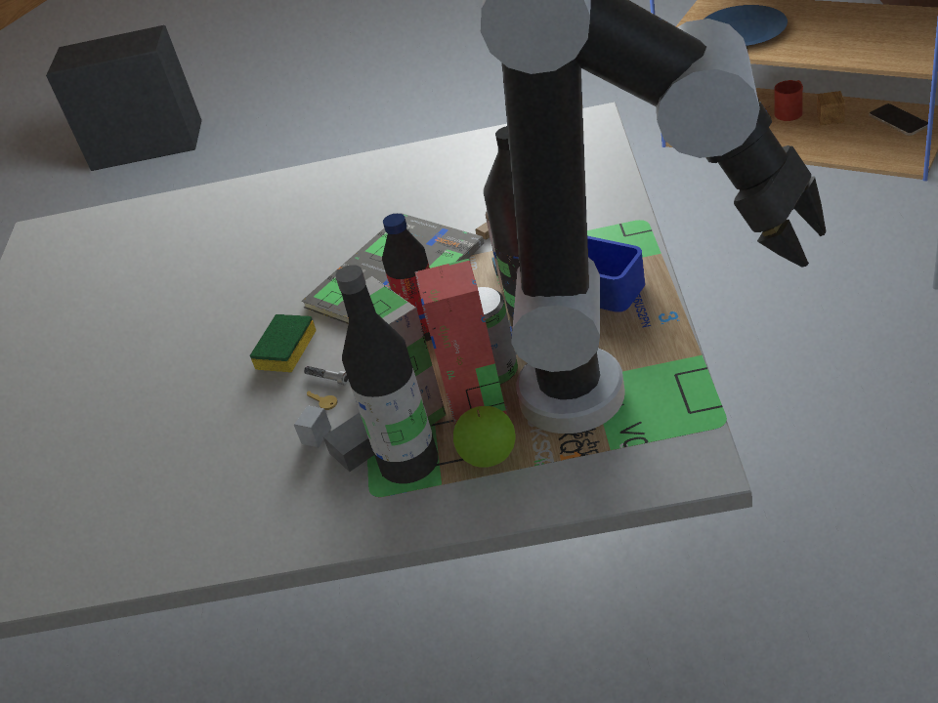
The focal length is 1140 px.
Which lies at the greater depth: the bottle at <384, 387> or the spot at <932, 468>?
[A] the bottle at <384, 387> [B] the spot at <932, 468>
[B]
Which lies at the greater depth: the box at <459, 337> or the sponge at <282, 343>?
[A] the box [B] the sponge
[B]
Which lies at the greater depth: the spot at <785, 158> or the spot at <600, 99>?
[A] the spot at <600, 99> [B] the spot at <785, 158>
[A]
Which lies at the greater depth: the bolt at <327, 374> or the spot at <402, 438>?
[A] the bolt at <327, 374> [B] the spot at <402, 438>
[A]
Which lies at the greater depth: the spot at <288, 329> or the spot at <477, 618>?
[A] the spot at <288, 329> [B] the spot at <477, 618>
[B]
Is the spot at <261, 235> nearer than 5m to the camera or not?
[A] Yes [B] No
[A]
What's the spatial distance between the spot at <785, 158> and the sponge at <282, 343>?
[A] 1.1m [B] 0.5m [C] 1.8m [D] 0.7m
[D]
